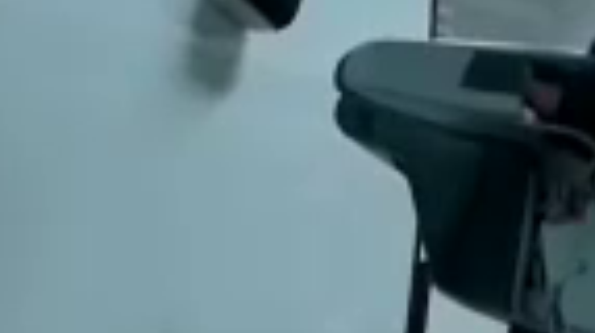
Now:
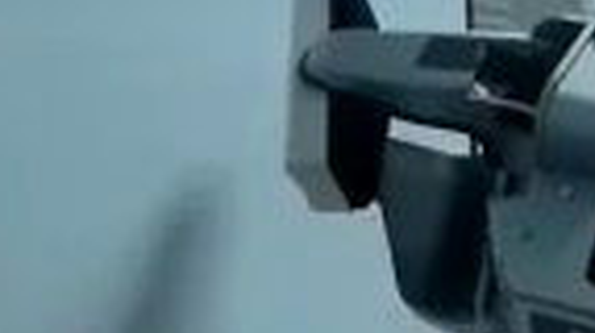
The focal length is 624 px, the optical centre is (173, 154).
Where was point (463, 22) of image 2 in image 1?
[425, 33]
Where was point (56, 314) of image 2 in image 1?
[42, 304]
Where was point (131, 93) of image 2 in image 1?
[127, 82]
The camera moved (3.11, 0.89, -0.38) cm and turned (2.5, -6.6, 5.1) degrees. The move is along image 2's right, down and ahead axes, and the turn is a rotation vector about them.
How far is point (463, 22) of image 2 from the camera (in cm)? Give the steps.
In image 1: (425, 33)
Lens distortion: too large to triangulate
Depth ≈ 71.1 cm
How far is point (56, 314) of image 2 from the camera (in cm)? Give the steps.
In image 1: (42, 304)
Lens distortion: small
With the camera's turn undone = (42, 304) rotated by (-2.5, 6.6, -5.1) degrees = (129, 338)
Shift in x = 129 - 56 = 73 px
Pixels from centre = 129 - 173 = -44 px
Depth = (focal length · move right - pixels from centre · move ahead) / shift = (624 · 3.11 - (-44) · (-0.38)) / 73 = (1940.64 - 16.72) / 73 = 1923.92 / 73 = 26.4 cm
